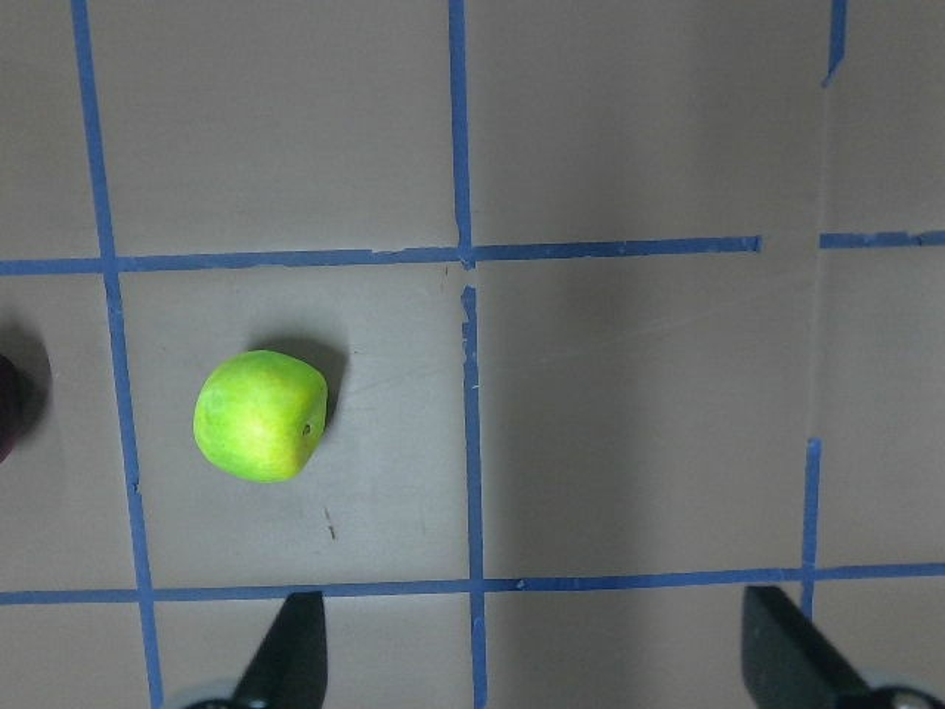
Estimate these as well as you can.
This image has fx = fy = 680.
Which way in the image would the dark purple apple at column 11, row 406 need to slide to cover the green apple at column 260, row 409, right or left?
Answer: right
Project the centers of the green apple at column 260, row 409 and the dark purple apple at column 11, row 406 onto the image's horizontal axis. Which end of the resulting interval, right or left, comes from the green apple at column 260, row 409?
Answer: right
